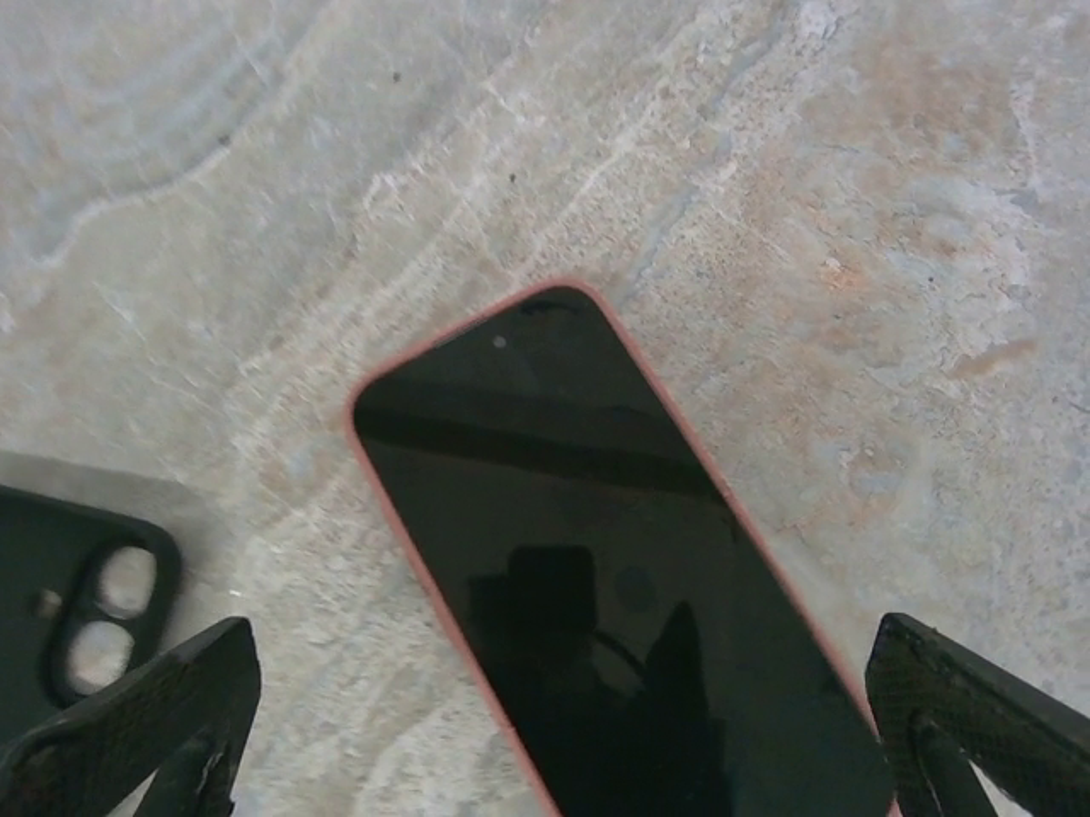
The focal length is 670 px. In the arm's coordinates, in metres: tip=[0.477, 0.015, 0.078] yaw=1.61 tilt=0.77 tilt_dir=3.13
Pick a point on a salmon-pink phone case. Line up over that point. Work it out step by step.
Salmon-pink phone case: at (622, 581)
Where the gripper would land: (553, 642)
Error right in the picture ~ 0.017 m
Error up in the picture ~ 0.013 m
Picture right, in the arm's axes = (cos(yaw), sin(yaw)) = (cos(1.61), sin(1.61)) = (-0.039, 0.999)
Picture up, in the arm's axes = (-sin(yaw), cos(yaw)) = (-0.999, -0.039)
Move = error right * picture right + error up * picture up = 0.017 * (-0.039, 0.999) + 0.013 * (-0.999, -0.039) = (-0.014, 0.016) m
Target = tip + move = (0.477, 0.015) + (-0.014, 0.016) = (0.463, 0.031) m
Length of the move = sqrt((-0.014)**2 + 0.016**2) = 0.021 m
Lined up to begin with (within 0.02 m)? 0.021 >= 0.02, so no
